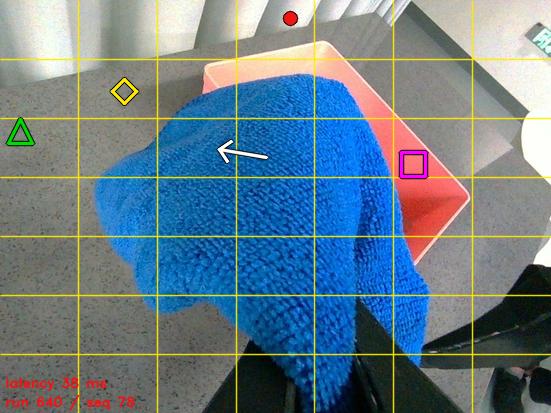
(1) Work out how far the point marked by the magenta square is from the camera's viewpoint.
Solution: Around 18.7in.
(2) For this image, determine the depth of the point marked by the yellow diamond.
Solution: Around 19.1in.
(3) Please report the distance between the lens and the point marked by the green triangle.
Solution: Around 15.6in.
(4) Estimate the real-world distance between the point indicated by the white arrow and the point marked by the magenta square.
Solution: Around 17.1in.
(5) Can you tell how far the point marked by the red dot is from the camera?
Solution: Around 25.7in.
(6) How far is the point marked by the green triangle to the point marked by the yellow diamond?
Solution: Around 5.6in.
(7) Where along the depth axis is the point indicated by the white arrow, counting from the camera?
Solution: Around 3.8in.
